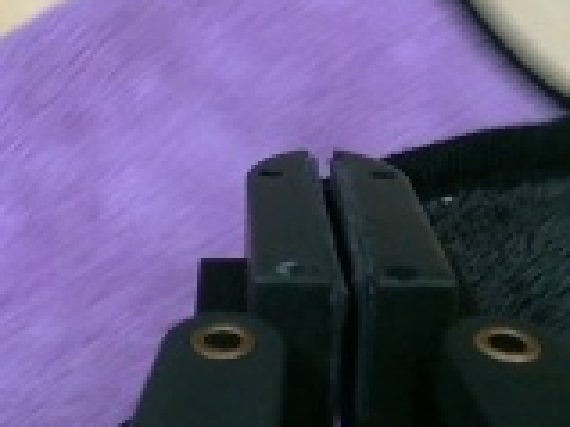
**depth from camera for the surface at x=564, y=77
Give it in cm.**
19.2 centimetres

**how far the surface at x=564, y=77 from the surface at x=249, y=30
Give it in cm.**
7.8 centimetres

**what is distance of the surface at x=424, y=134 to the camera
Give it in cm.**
16.9 centimetres

